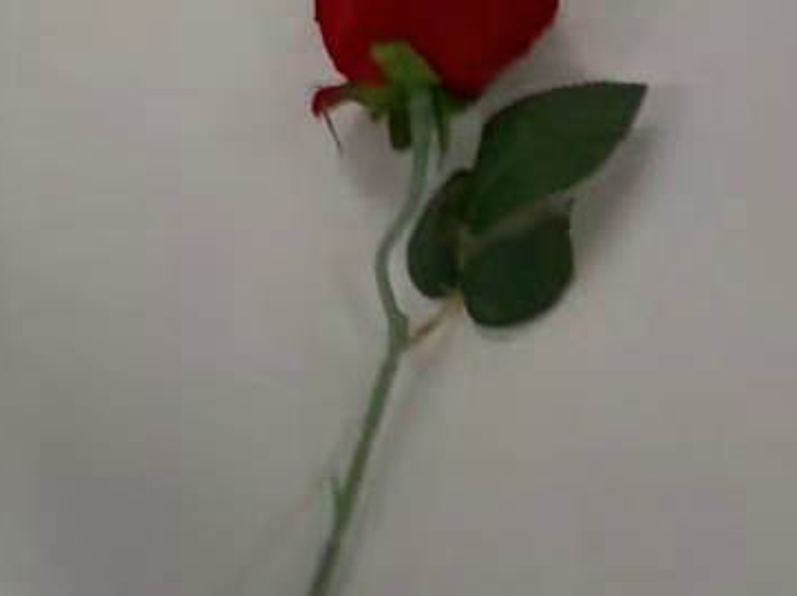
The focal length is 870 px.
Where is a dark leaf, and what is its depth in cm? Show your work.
Location: (524, 153)
Edge pixels: (475, 180), (646, 92)
Size in the image = sqrt((646 - 475)^2 + (180 - 92)^2) = 192 px
True size ≈ 6.2 cm
Depth = focal length * true size / size in the image = 870 * 6.2 / 192 = 28.1 cm
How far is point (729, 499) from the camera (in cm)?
25.0
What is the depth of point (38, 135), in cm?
44.2
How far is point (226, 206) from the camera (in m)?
0.371
